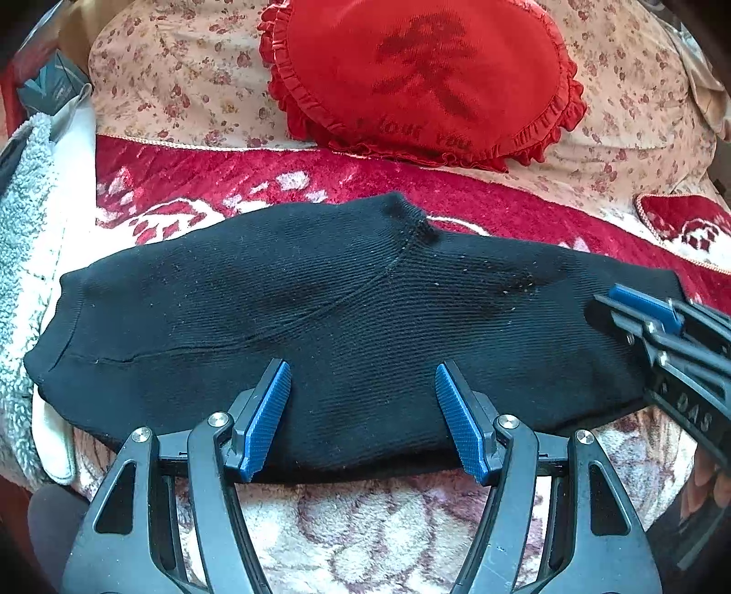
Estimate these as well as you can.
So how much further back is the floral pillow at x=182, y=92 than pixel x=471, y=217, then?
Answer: 10.0 cm
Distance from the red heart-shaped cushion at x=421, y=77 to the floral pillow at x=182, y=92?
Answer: 39.4 cm
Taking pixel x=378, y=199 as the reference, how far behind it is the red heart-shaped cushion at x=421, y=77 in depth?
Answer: 6.1 cm
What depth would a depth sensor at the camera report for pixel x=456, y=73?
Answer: 21.8 cm
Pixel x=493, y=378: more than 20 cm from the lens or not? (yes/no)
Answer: No
